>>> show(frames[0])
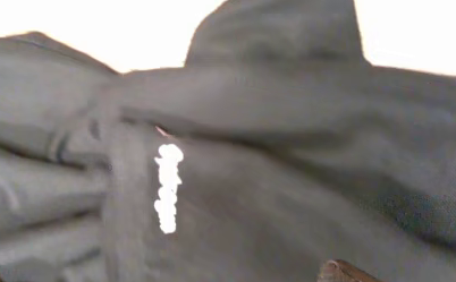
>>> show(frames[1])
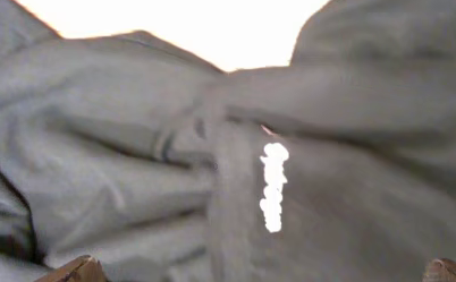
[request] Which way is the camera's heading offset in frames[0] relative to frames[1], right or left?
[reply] right
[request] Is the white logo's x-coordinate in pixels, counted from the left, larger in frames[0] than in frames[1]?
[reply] no
